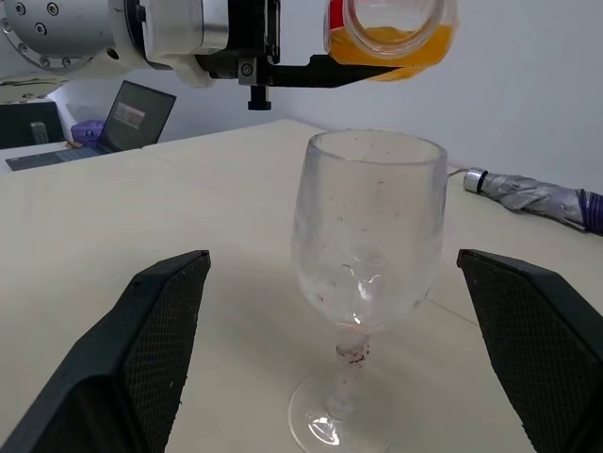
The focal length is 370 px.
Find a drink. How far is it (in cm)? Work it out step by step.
Pixel: (388, 42)
Edge pixels: (324, 40), (452, 40)
Size in the image = 452 - 324 = 128 px
Physical size ≈ 5.6 cm
Distance = focal length * physical size / size in the image = 370 * 5.6 / 128 = 16.2 cm
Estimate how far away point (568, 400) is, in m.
0.06
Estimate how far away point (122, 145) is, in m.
0.96
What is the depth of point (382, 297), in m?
0.16
